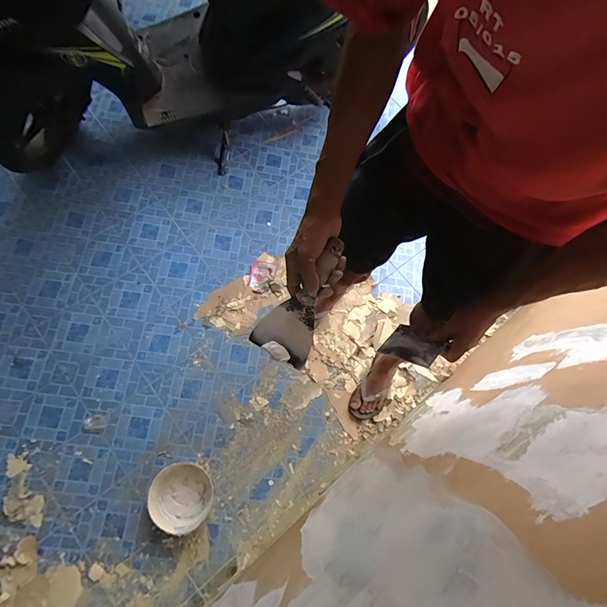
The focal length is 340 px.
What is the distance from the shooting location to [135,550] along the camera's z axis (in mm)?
1040

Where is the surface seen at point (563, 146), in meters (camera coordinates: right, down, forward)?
(0.225, -0.135, 0.293)

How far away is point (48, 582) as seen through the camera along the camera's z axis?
3.280ft

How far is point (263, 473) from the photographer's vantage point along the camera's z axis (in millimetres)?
1123

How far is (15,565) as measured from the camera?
3.303 ft

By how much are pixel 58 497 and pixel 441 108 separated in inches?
56.22

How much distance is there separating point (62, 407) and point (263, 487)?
0.727 m

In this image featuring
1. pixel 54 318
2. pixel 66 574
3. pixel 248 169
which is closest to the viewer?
pixel 66 574

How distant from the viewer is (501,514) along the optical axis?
50.5cm

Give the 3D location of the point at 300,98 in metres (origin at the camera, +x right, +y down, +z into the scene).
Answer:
(-0.010, -0.769, 1.271)

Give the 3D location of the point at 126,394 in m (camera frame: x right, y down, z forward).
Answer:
(-0.609, 0.315, 1.165)

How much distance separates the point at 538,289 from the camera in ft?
1.473

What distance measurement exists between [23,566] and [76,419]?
421 mm

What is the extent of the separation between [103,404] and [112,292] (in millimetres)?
404

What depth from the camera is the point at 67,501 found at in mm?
1067

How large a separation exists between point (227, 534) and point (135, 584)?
0.965ft

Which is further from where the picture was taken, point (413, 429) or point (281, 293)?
point (281, 293)

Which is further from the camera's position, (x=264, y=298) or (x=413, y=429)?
(x=264, y=298)

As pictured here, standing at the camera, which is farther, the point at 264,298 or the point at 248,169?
the point at 248,169

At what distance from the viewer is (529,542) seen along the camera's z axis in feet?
1.410

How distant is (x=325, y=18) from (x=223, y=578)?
5.926 feet

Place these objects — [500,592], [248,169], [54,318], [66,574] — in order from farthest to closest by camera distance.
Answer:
[248,169]
[54,318]
[66,574]
[500,592]

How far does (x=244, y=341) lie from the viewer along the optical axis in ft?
4.087
